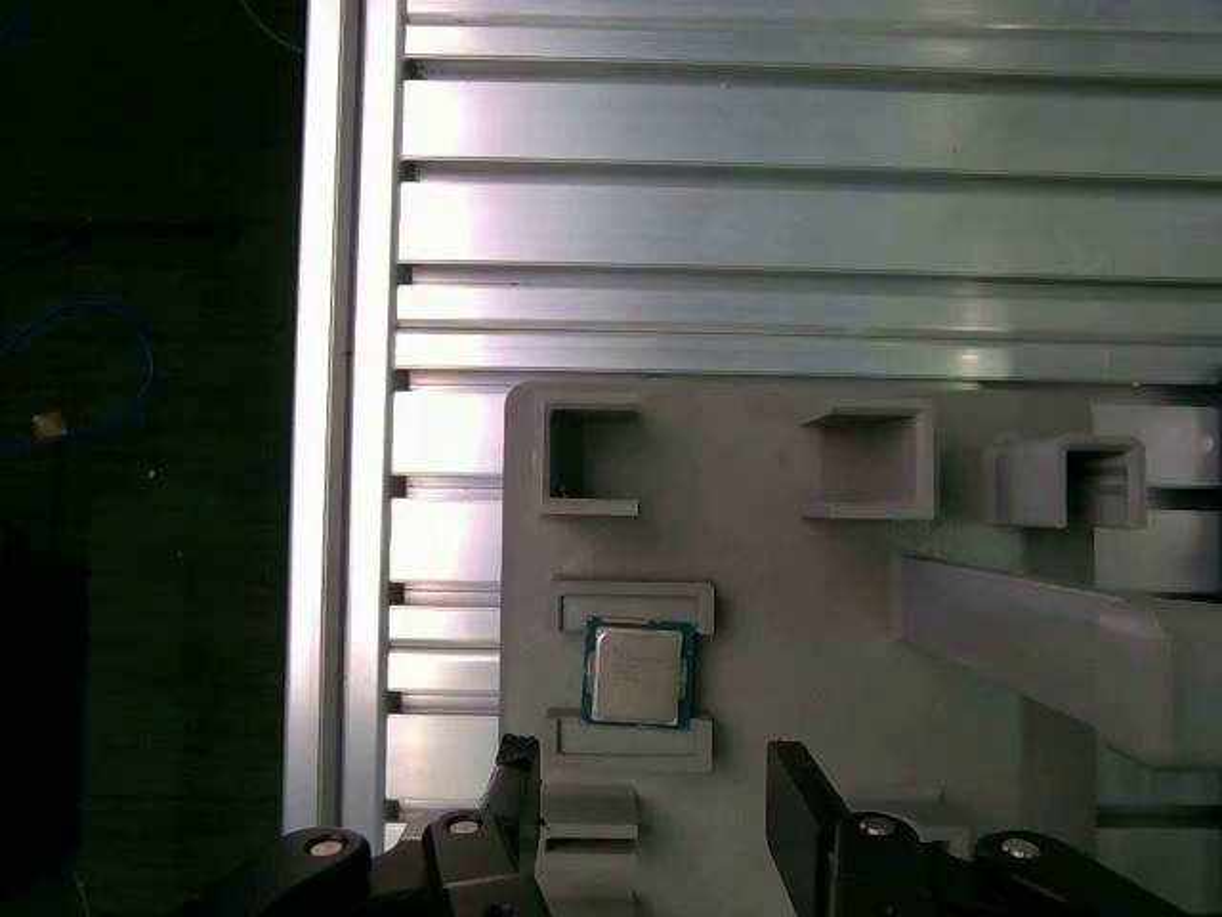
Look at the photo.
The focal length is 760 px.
Confirm or deny: the small square cpu is wider than 3 inches. Return a boolean.
=> false
